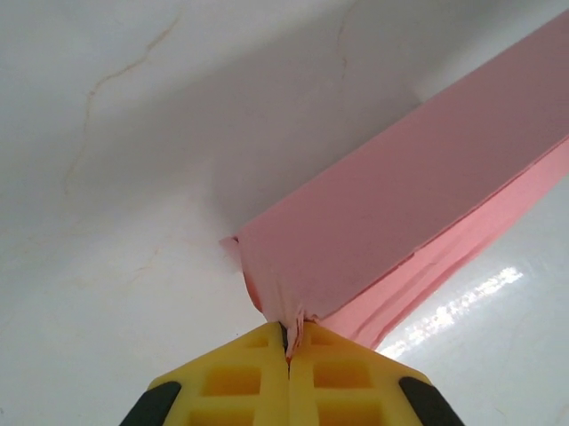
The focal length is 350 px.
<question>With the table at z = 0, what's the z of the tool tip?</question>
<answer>0.127 meters.</answer>
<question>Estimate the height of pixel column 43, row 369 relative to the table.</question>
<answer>0.000 meters.</answer>
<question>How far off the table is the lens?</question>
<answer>0.220 meters.</answer>
